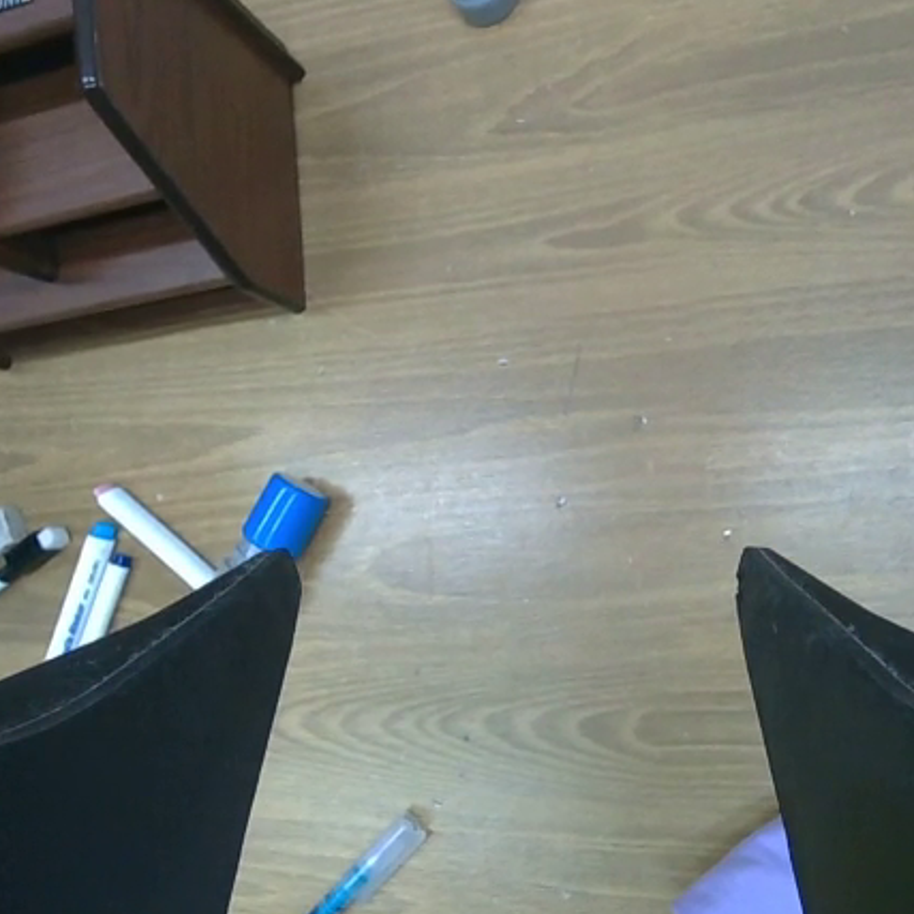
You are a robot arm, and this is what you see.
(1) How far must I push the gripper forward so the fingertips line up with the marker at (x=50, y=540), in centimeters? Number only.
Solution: 15.7
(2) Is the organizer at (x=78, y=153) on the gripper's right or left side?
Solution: left
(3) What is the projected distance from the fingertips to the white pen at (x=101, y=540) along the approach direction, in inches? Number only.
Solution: 6.1
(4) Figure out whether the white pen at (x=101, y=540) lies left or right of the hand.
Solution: left
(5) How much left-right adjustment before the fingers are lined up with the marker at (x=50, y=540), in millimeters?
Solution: 240 left
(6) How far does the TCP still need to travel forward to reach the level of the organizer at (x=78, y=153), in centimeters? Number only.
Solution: 23.5
